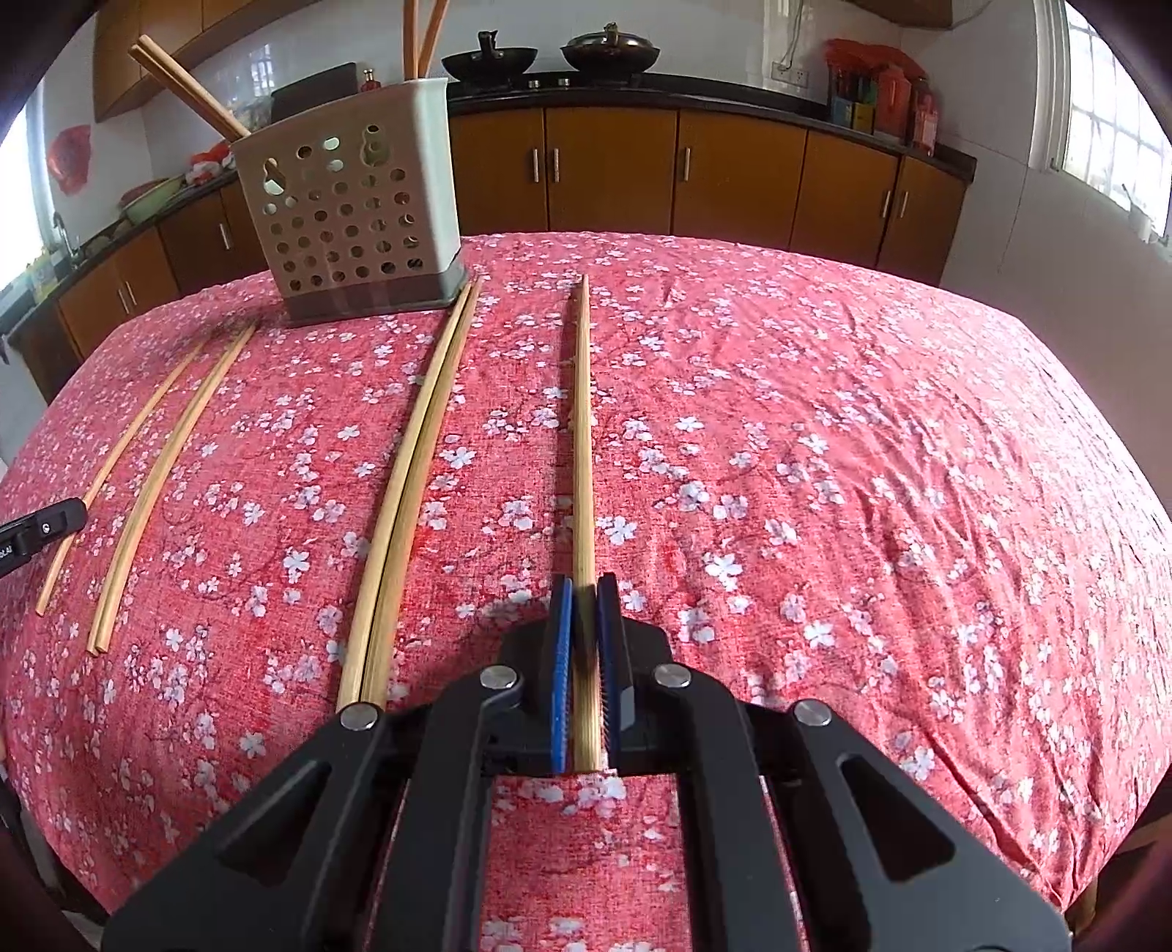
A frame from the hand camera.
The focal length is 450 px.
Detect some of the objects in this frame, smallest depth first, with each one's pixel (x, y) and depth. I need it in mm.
wooden cabinet: [498, 160]; 1072 mm
wooden cabinet: [925, 212]; 1089 mm
wooden cabinet: [608, 168]; 1109 mm
wooden cabinet: [846, 195]; 1110 mm
wooden cabinet: [739, 177]; 1115 mm
wooden cabinet: [247, 251]; 1137 mm

